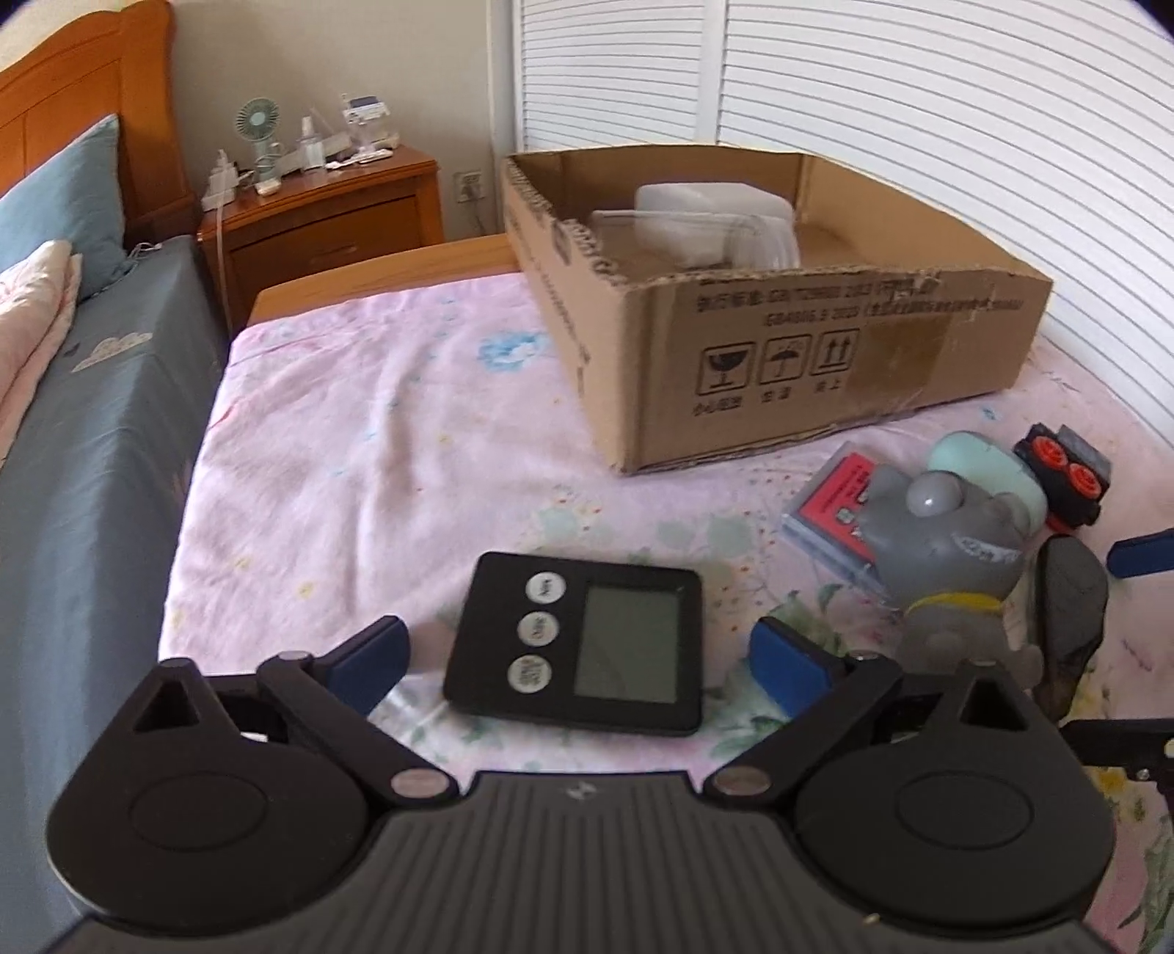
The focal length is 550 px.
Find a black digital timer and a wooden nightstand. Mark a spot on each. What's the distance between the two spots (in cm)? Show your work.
Black digital timer: pixel (577, 649), depth: about 14.4 cm
Wooden nightstand: pixel (330, 213), depth: about 83.6 cm
Gap across the image: about 71.9 cm
Depth gap = 83.6 - 14.4 = 69.2 cm
Straight-line distance = sqrt(gap across the image^2 + depth gap^2) = sqrt(71.9^2 + 69.2^2) = 99.8 cm
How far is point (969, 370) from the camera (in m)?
0.214
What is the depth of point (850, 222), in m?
0.339
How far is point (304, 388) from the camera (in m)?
0.242
